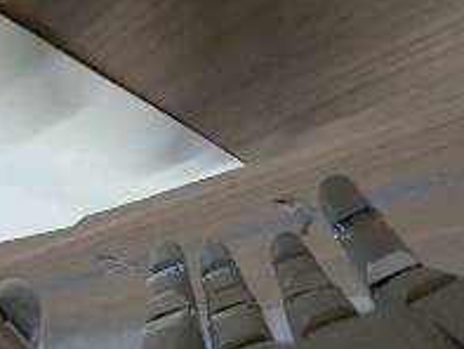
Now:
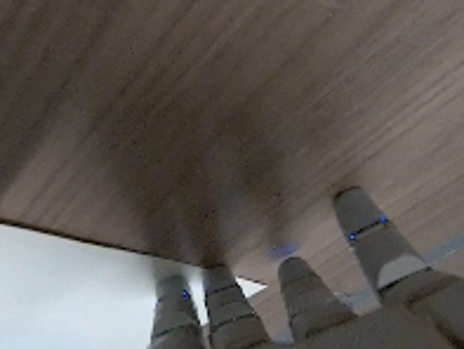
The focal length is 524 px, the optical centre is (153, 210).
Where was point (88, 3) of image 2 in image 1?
out of view
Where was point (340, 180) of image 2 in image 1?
[320, 105]
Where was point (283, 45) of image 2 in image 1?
out of view
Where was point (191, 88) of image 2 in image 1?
out of view
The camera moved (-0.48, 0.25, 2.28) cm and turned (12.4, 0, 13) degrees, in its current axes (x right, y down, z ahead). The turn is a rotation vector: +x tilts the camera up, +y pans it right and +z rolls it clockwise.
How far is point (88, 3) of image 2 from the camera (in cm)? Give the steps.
Same point in image 1: out of view, so can't triangulate
Depth by eye ≈ 9.6 cm
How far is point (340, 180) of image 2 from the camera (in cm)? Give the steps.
Same point in image 1: (320, 105)
Lens distortion: small, but non-square pixels can throw off triangulation
Depth by eye ≈ 16.4 cm
